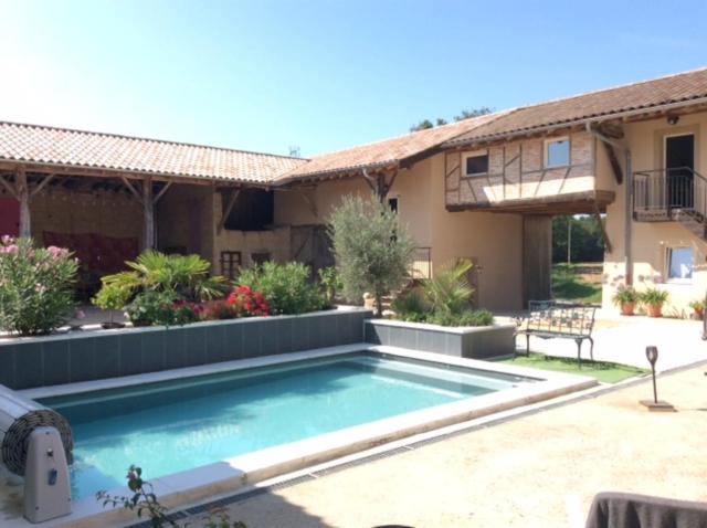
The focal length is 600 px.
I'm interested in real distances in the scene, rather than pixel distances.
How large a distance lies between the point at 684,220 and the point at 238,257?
13.8 metres

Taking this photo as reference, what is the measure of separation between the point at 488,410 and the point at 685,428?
6.41 ft

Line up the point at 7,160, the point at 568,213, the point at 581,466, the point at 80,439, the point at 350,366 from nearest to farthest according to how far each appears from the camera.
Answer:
the point at 581,466, the point at 80,439, the point at 350,366, the point at 7,160, the point at 568,213

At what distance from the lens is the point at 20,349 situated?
7.94m

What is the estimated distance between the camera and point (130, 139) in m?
20.2

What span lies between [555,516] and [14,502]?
12.2 feet

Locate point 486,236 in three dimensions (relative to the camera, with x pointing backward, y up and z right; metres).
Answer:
(-19.84, 0.89, 4.39)

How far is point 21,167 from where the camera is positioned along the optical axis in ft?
49.2

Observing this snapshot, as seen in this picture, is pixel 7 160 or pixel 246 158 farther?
pixel 246 158

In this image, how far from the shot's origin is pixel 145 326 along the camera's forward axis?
9586 mm

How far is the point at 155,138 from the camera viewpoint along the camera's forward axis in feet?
69.2

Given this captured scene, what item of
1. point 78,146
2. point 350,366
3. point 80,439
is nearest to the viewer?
point 80,439

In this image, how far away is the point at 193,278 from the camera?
37.6 feet

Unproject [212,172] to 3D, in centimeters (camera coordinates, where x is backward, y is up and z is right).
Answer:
(-1859, 282, -435)

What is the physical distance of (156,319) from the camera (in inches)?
379

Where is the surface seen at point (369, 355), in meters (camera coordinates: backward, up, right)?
(-11.17, -1.69, 0.30)

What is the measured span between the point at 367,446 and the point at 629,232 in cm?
1304

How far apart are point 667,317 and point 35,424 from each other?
1523 centimetres

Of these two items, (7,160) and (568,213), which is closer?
(7,160)

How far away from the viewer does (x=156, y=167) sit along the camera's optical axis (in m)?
17.3

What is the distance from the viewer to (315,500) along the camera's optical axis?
14.1 feet

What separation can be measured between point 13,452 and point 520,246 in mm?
18813

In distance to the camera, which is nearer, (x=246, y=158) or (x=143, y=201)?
(x=143, y=201)
